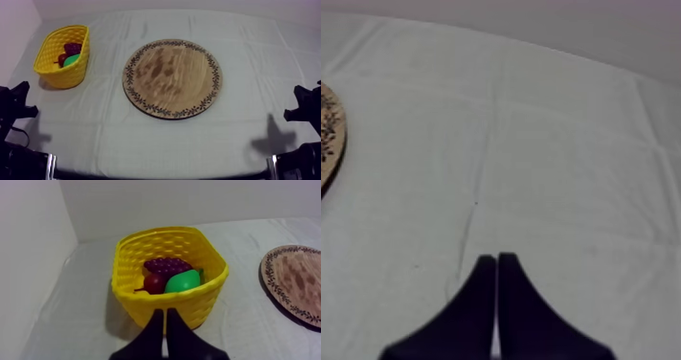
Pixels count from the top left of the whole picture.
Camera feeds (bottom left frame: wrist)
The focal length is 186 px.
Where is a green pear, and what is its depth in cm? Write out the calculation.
Pixel: (183, 281)
Edges: (165, 287), (199, 276)
Size in the image = sqrt((199 - 165)**2 + (287 - 276)**2) = 36 px
Real size ~ 7.4 cm
Distance from the camera = focal length * real size / size in the image = 186 * 7.4 / 36 = 38.2 cm
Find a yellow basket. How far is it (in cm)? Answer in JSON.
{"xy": [125, 256], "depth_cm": 41.7}
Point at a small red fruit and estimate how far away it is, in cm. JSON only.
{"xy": [155, 283], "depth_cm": 37.9}
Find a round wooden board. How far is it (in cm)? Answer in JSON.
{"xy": [293, 283], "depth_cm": 35.5}
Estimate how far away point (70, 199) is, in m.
0.649
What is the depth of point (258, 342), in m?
0.272
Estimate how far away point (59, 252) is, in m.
0.593
